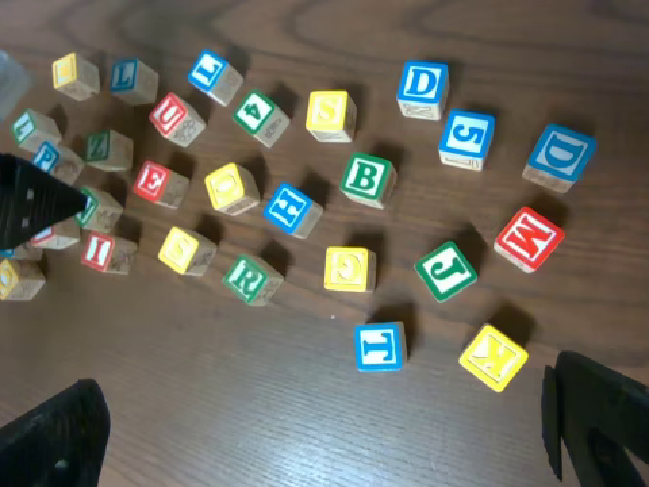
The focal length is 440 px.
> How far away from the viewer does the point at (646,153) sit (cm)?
28.5 centimeters.
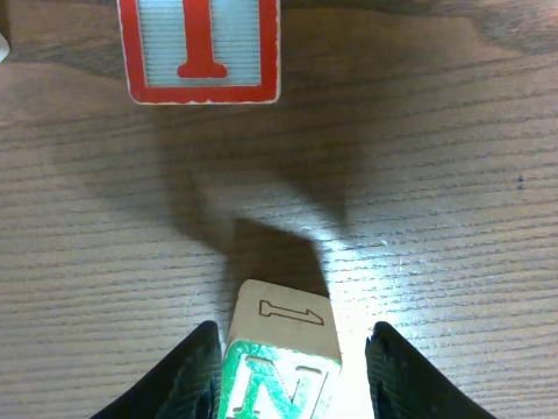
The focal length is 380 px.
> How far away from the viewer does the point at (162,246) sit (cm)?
11.8 centimeters.
